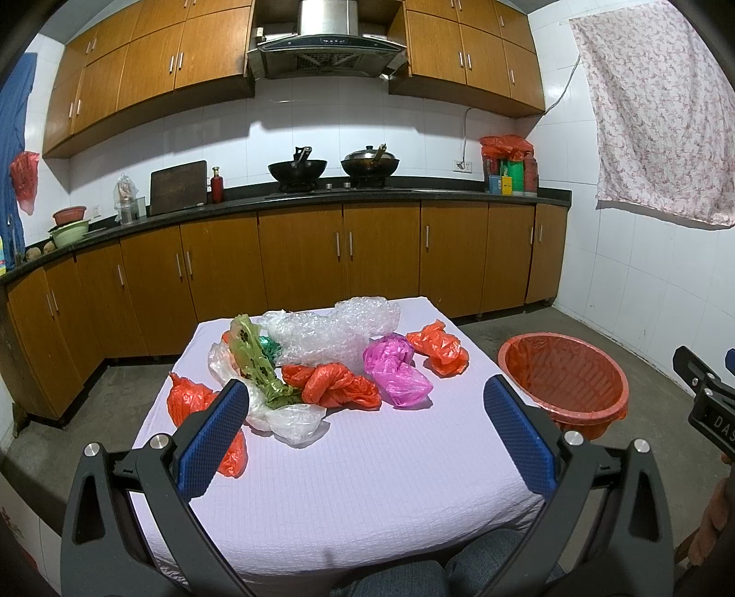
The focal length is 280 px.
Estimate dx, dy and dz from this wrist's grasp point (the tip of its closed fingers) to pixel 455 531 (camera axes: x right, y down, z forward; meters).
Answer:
(0.087, 0.192, 0.065)

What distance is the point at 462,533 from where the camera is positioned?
195mm

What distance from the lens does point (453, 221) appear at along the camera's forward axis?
4.510 ft

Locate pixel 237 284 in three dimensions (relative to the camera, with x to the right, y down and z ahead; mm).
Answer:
(-605, -66, 1225)

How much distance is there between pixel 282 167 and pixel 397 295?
0.874 m

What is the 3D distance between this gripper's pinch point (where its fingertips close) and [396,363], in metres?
0.277

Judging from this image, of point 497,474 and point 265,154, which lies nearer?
point 497,474

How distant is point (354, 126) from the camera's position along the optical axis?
5.230 ft

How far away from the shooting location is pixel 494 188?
175.3 cm

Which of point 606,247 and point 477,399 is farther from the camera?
point 606,247

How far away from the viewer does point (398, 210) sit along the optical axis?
50.85 inches

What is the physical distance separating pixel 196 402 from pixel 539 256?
6.251ft

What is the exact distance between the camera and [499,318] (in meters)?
1.689

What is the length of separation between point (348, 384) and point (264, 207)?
3.362 ft

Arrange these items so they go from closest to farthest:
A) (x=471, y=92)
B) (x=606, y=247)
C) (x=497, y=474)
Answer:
(x=497, y=474) < (x=606, y=247) < (x=471, y=92)

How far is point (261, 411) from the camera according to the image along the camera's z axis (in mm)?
319

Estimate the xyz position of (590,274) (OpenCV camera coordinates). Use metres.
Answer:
(1.475, -0.160, 1.431)

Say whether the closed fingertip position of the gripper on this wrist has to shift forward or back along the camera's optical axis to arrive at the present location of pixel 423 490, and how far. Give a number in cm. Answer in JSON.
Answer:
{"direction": "forward", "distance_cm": 11.2}

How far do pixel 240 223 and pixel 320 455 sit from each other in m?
1.113

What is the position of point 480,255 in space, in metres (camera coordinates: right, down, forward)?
(0.634, -0.246, 1.479)

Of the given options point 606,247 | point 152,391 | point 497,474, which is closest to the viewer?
point 497,474

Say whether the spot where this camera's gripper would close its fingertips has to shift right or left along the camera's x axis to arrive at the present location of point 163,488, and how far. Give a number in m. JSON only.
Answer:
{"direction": "left", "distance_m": 0.050}

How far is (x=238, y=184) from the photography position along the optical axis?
1550 millimetres

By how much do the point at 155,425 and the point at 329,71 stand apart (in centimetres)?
192.8

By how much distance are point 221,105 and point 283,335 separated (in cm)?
181.6

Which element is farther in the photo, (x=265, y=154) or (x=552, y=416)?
(x=265, y=154)

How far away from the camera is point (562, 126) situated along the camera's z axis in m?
1.355
